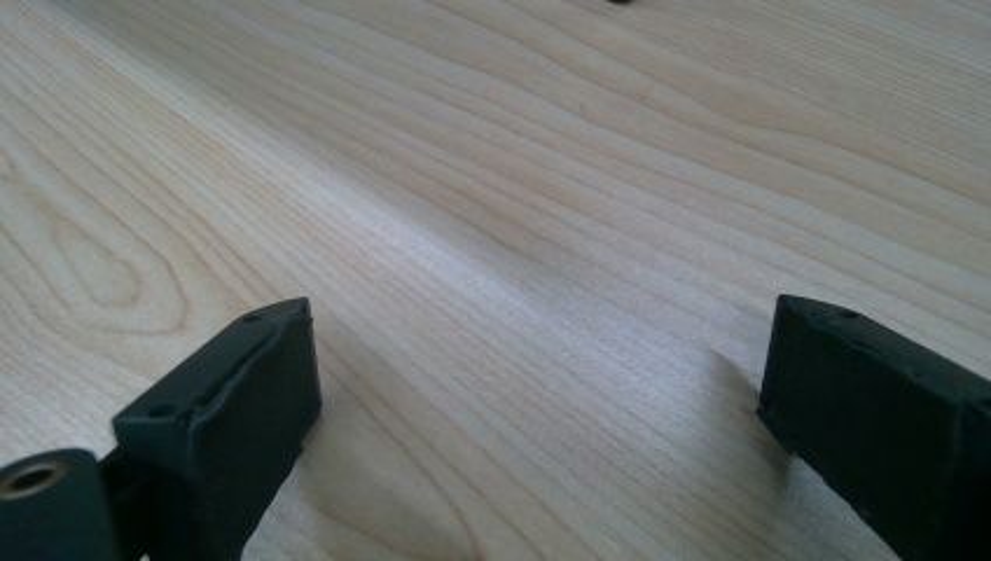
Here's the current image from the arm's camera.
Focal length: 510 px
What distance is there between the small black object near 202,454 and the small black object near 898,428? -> Around 8.8 cm, point to point.
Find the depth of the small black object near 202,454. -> Roughly 5.9 cm.
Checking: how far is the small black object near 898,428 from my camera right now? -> 6.6 cm.
